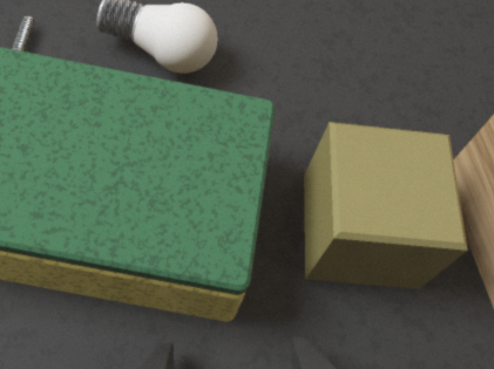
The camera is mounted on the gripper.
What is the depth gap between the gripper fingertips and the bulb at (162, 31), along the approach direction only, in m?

0.039 metres from the fingertips.

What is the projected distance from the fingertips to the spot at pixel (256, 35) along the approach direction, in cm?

Approx. 6.9 centimetres.

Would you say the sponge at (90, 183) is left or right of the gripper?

From what I can see, left.

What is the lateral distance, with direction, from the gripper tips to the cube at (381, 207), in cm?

For the cube at (381, 207): 3.9 centimetres to the right.

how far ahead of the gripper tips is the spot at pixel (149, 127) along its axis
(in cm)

Roughly 0.5 centimetres.

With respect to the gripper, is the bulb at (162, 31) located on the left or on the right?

The answer is left.

